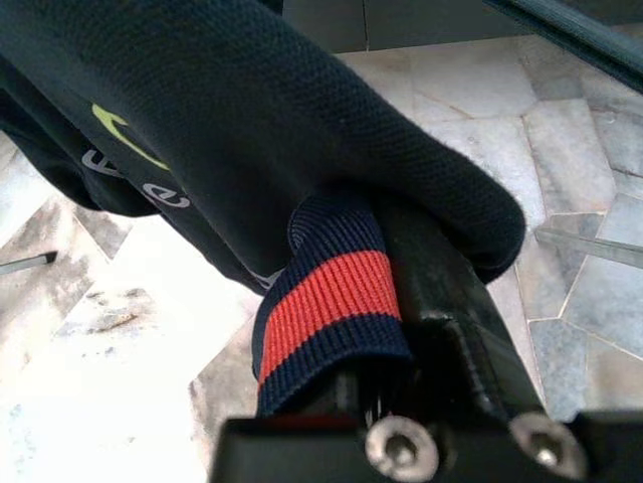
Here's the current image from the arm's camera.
The distance separating the surface at [487, 213] and the surface at [393, 169] is roughly 1.8 cm.
Checking the surface at [571, 302] against the surface at [121, 337], the one with less depth is the surface at [571, 302].
The camera's distance to the surface at [496, 418] comes out to 6.4 cm.
Of the surface at [24, 220] and the surface at [393, 169], the one with the larger depth is the surface at [24, 220].
The camera is separated from the surface at [487, 213] by 6.9 cm.
The distance between the lens and the surface at [341, 253] is 6.1 cm.
